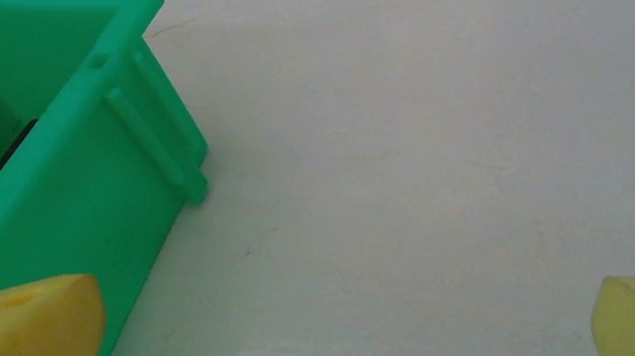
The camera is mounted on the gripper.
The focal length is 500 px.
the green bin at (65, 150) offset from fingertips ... left 2.9in; up 0.3in; forward 1.8in
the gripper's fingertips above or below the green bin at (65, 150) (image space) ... below
